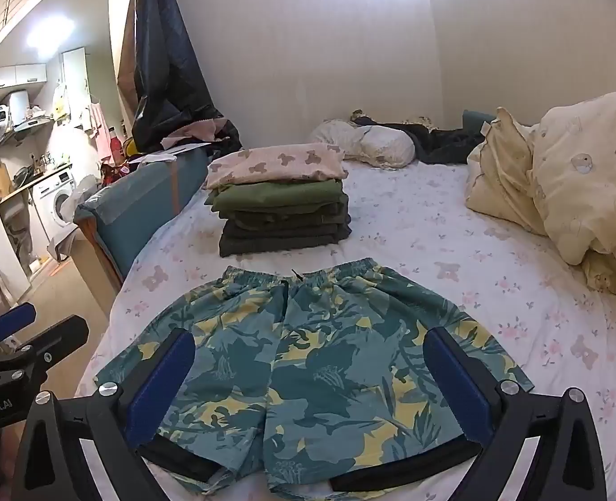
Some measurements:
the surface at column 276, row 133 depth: 60.3 in
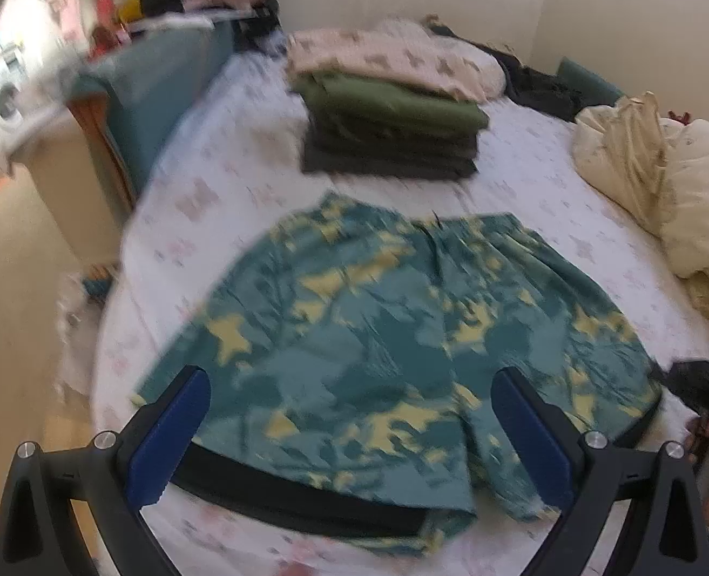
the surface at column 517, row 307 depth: 14.5 in
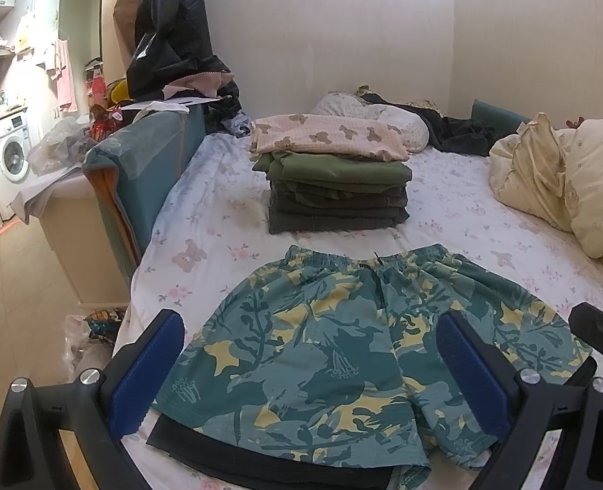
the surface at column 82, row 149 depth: 24.4 in
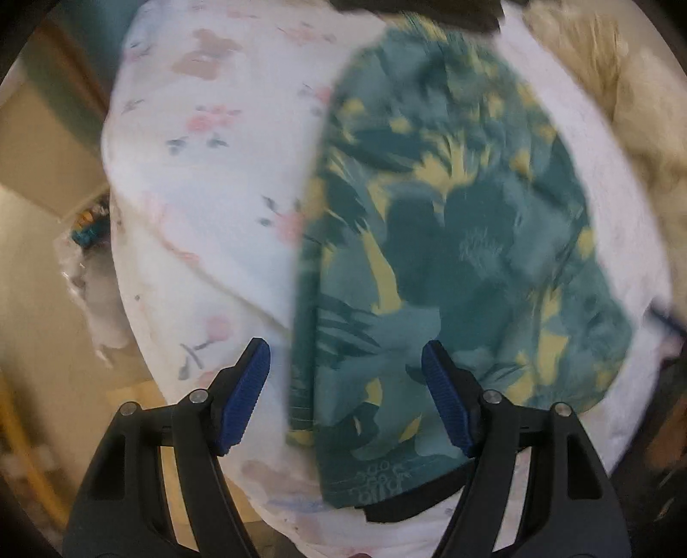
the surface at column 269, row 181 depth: 5.3 in
